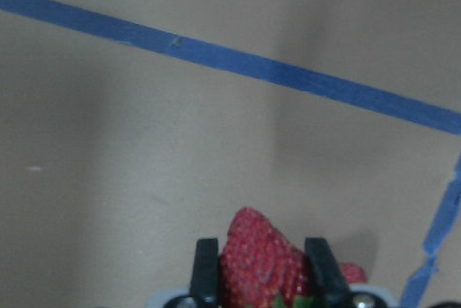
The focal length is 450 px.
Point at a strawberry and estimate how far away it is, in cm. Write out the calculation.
Location: (266, 299)
Endpoints: (220, 271), (310, 271)
Size in the image = 310 - 220 = 90 px
Actual size ≈ 2.8 cm
Depth = focal length * actual size / size in the image = 450 * 2.8 / 90 = 14.0 cm
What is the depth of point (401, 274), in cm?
21.3
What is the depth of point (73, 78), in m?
0.20
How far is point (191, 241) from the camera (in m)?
0.21
